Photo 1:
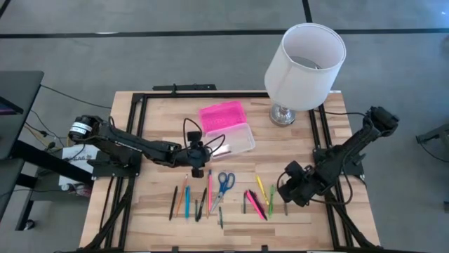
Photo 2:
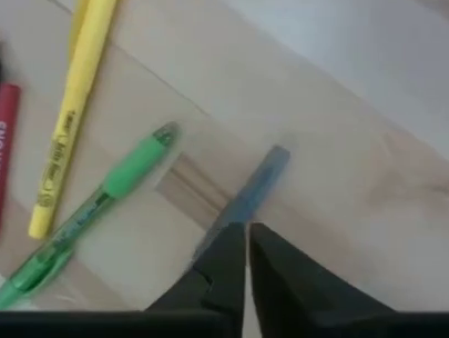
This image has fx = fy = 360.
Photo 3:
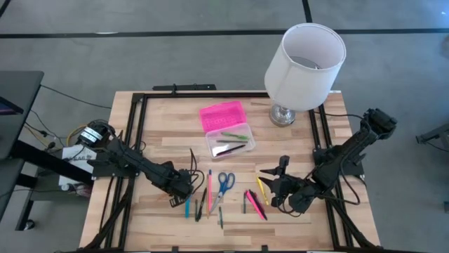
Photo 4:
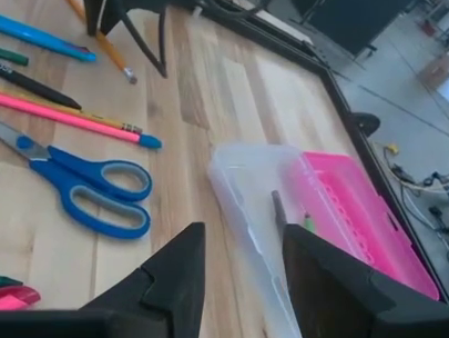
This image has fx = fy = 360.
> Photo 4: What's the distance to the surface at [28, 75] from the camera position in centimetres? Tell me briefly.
The surface at [28, 75] sits about 32.4 centimeters away.
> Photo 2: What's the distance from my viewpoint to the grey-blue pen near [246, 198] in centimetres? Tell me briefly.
16.3 centimeters.
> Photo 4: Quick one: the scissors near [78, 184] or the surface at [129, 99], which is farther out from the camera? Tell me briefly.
The surface at [129, 99], by depth.
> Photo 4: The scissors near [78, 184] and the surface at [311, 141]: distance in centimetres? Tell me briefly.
About 38.9 centimeters, straight-line.
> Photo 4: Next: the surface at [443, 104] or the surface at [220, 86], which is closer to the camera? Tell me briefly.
The surface at [220, 86] is closer to the camera.
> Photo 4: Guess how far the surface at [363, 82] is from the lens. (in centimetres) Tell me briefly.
Roughly 393.7 centimeters from the viewpoint.
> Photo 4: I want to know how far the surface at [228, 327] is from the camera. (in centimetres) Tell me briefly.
Roughly 28.7 centimeters from the viewpoint.
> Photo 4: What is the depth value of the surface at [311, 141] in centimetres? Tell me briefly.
Around 57.1 centimeters.
